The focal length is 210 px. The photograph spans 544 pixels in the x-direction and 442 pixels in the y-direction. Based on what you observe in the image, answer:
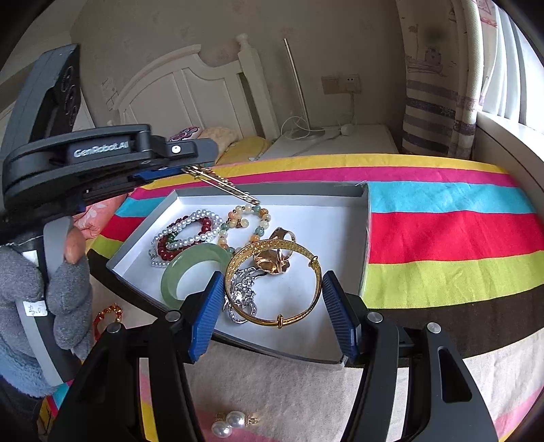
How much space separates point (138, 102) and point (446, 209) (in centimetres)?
169.5

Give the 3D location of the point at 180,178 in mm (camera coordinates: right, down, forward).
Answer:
(-218, -106, 446)

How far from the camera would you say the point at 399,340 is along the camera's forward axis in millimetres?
63

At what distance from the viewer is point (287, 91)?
85.6 centimetres

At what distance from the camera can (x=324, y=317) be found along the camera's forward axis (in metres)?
0.138

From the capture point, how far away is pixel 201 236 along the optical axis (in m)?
0.226

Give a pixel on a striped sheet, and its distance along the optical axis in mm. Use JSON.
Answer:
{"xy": [442, 238], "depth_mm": 153}

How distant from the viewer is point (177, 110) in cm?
105.7

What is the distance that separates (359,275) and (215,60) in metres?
1.180

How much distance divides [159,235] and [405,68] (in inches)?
40.88

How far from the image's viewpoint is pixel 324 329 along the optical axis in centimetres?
13.1

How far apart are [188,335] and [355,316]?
0.225 feet

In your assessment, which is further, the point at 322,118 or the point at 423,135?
the point at 322,118

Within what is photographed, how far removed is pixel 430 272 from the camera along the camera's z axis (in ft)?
0.444

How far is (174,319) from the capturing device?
0.238 ft

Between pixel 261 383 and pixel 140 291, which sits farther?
pixel 140 291

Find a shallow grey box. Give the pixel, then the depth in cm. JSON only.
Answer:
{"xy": [366, 238], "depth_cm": 14.7}

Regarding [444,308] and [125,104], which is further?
[125,104]

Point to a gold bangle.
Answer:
[272,282]

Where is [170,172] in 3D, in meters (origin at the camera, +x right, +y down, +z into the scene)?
(-0.081, -0.041, 0.147)
